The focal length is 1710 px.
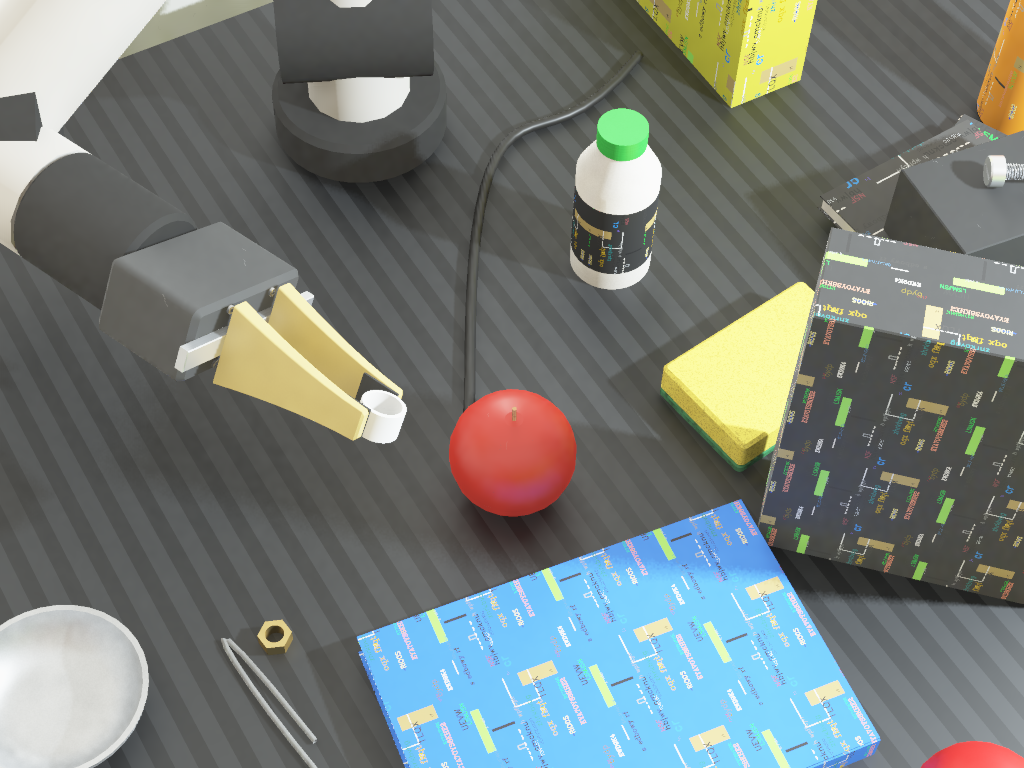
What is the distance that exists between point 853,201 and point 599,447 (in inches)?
9.55

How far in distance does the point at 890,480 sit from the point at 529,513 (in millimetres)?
198

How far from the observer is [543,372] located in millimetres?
1034

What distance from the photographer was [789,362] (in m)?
1.008

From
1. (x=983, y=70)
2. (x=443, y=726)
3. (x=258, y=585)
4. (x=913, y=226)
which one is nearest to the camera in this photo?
(x=443, y=726)

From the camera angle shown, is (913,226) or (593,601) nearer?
(593,601)

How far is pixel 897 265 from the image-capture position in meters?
0.819

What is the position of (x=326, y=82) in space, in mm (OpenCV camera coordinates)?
(-117, -191, 1084)

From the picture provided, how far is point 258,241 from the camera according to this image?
1090 mm

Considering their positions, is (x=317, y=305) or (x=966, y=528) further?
(x=317, y=305)

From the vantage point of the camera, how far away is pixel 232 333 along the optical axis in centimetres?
86.3

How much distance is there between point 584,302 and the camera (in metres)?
1.066

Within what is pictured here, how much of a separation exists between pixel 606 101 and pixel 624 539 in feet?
1.138

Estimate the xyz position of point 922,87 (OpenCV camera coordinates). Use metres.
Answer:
(0.284, -0.205, 1.184)

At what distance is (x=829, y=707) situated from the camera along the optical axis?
888 millimetres

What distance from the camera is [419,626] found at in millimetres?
910

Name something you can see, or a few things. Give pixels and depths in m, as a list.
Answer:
- nut (272, 629): 0.923 m
- sponge (742, 378): 1.000 m

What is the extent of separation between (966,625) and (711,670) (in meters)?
0.151
